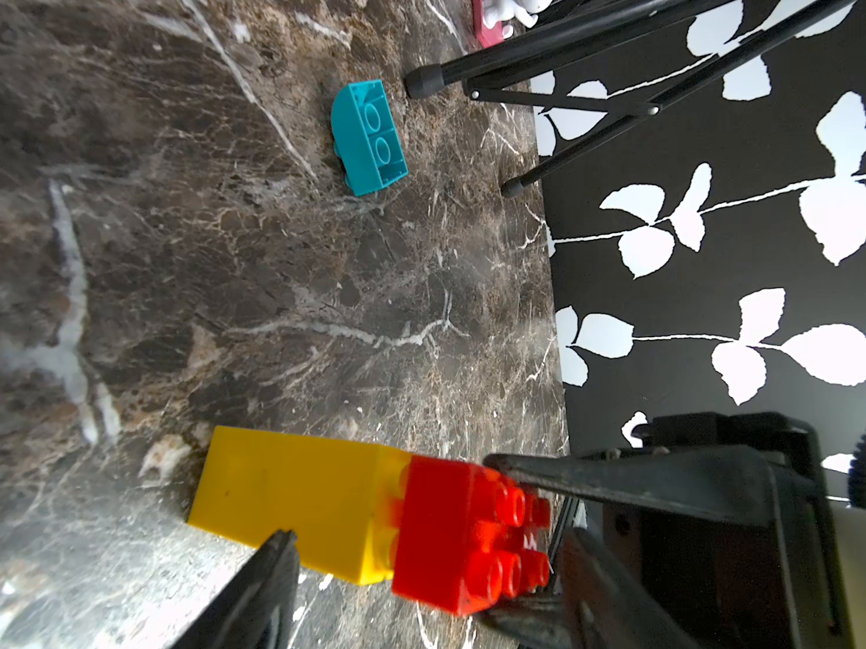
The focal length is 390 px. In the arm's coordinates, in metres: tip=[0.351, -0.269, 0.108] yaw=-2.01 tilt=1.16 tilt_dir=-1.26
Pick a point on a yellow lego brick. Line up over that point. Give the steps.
Yellow lego brick: at (318, 487)
Going straight down, the gripper lands at: (423, 544)
Offset right in the image: about -0.004 m
Offset up in the image: about 0.010 m
Image right, in the arm's axes = (cos(yaw), sin(yaw)) = (cos(-2.01), sin(-2.01)) = (-0.425, -0.905)
Image up, in the arm's axes = (-sin(yaw), cos(yaw)) = (0.905, -0.425)
Move = offset right * image right + offset up * image up = -0.004 * (-0.425, -0.905) + 0.010 * (0.905, -0.425) = (0.011, -0.001) m
New position = tip + move = (0.351, -0.269) + (0.011, -0.001) = (0.362, -0.270) m
Length of the move = sqrt(0.011^2 + (-0.001)^2) = 0.011 m
Lined up before the move (within 0.02 m)? 0.011 < 0.02, so yes
